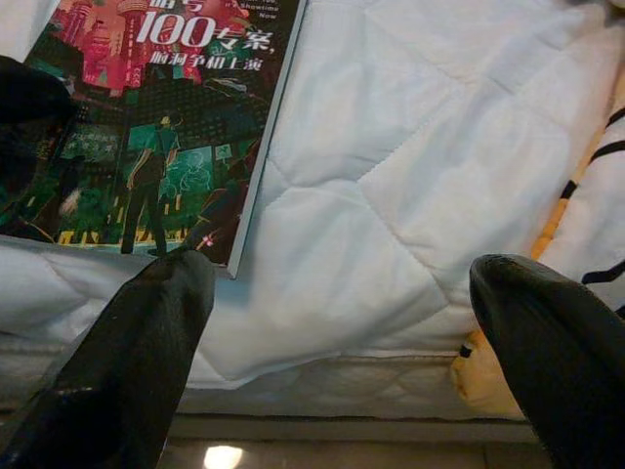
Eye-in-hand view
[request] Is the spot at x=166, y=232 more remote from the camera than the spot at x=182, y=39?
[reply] No.
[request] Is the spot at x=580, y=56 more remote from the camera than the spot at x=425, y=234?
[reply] Yes.
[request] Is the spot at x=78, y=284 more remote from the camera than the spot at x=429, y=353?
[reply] No.
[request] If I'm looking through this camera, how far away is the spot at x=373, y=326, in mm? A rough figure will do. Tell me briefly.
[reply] Looks like 208 millimetres.
